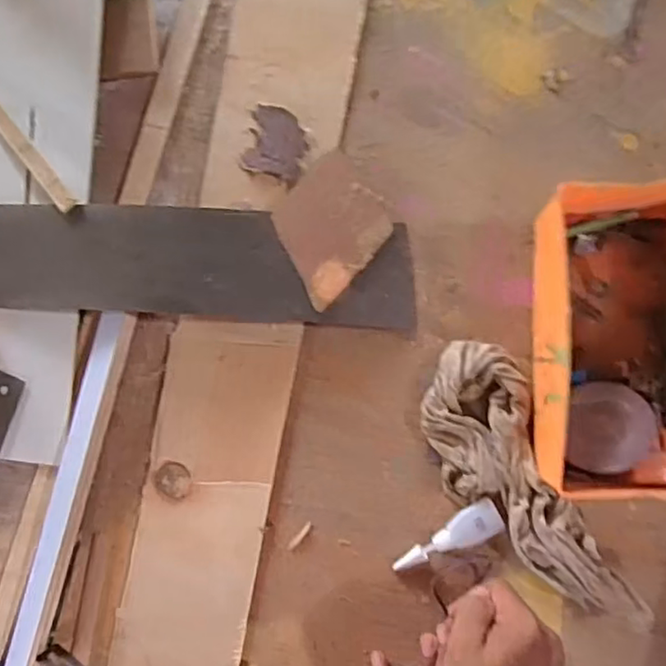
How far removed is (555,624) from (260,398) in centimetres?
32.8

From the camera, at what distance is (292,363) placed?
57.1cm

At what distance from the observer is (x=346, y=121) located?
1.943ft

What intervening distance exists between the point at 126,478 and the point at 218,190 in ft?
0.939

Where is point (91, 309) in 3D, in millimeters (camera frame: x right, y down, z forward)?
(-231, -21, 576)

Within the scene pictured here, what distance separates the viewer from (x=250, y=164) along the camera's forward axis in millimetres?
587

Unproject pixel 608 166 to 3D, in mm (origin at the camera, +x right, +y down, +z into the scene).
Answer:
(237, -142, 581)

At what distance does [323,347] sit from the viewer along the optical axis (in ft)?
1.875

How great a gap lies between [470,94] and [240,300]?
0.277 m

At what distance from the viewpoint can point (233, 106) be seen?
594mm

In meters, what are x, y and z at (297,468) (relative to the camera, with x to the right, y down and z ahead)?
(-0.035, 0.127, 0.562)

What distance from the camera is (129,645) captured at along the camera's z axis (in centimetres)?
56.1

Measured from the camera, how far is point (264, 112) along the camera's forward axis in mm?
594

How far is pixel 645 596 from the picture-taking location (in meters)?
0.546

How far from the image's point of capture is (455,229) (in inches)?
22.81

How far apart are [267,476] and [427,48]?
0.416 meters

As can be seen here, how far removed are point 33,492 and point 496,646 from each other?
43.3 cm

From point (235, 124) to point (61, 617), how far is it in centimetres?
49.0
